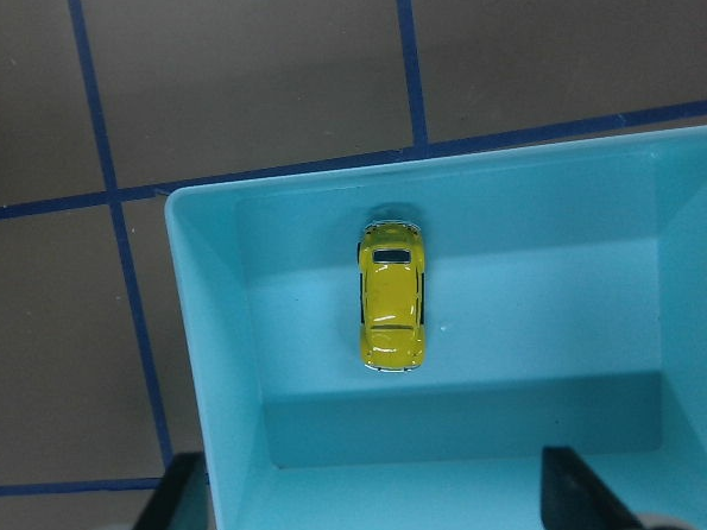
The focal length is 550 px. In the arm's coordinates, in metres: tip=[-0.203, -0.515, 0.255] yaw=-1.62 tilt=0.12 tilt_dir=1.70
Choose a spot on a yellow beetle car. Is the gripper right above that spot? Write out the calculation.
Yellow beetle car: at (392, 296)
Spot straight below the gripper: (385, 310)
Offset right in the image ≈ 0.005 m
Offset up in the image ≈ 0.010 m
Image right, in the arm's axes = (cos(yaw), sin(yaw)) = (cos(-1.62), sin(-1.62)) = (-0.049, -0.999)
Image up, in the arm's axes = (-sin(yaw), cos(yaw)) = (0.999, -0.049)
Move = offset right × image right + offset up × image up = 0.005 × (-0.049, -0.999) + 0.010 × (0.999, -0.049) = (0.010, -0.005) m
Target = tip + move = (-0.203, -0.515) + (0.010, -0.005) = (-0.193, -0.520) m
Distance to move = √(0.010² + (-0.005)²) = 0.011 m
Lined up (within 0.02 m)? 0.011 < 0.02, so yes
